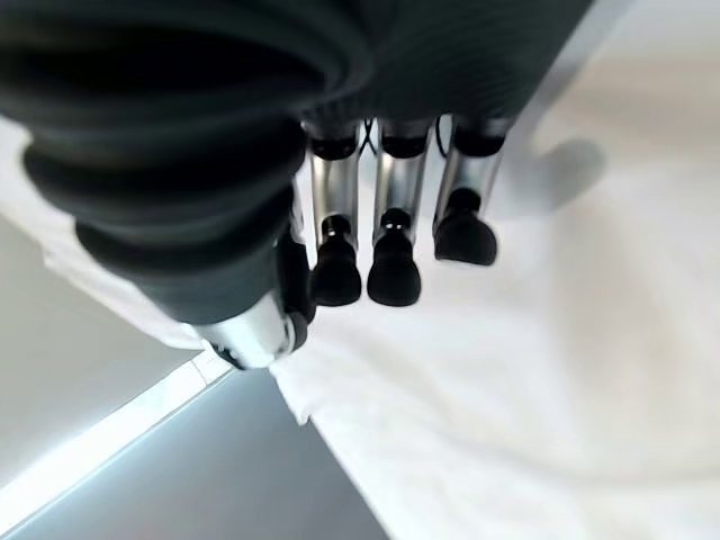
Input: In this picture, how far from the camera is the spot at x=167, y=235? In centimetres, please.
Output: The depth is 6 centimetres.
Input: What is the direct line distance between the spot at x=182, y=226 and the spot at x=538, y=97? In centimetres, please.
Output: They're about 17 centimetres apart.
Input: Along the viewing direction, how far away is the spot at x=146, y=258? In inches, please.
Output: I'd estimate 3 inches.
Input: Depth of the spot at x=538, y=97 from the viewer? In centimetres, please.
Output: The depth is 16 centimetres.
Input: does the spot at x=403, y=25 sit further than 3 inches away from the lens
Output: nope
